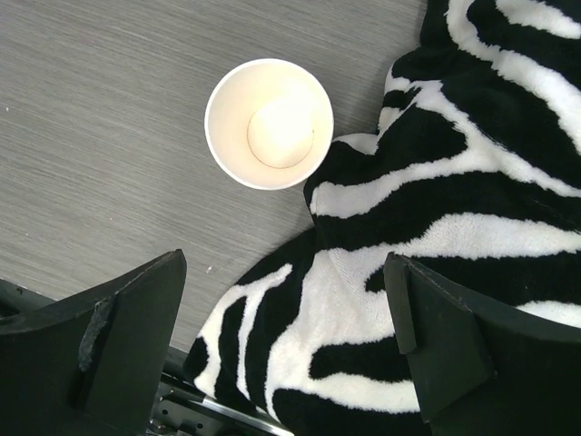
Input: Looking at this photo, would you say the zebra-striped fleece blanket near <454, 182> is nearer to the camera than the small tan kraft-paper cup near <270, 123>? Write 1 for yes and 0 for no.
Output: 1
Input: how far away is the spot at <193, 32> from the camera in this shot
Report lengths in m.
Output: Approx. 0.323 metres
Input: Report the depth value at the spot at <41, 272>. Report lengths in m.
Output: Approx. 0.370 metres
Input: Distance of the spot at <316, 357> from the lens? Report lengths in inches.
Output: Approx. 9.6 inches
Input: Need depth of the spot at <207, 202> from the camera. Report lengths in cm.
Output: Approx. 34.7 centimetres
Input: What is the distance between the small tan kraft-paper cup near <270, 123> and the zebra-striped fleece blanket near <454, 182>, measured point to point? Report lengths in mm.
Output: Approx. 185 millimetres
